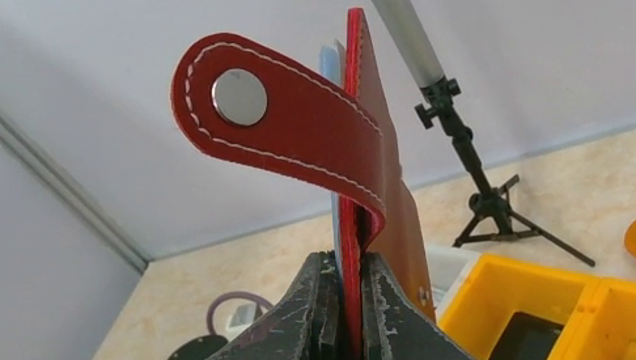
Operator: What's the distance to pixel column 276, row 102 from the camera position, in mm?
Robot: 102 mm
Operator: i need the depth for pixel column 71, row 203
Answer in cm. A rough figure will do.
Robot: 105 cm
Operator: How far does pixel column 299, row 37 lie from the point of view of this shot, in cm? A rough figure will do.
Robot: 75 cm
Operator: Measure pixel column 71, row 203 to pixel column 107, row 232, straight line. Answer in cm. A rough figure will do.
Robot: 9 cm
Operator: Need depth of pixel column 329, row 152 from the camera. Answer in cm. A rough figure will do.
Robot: 11 cm
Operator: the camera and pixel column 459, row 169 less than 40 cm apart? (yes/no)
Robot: no
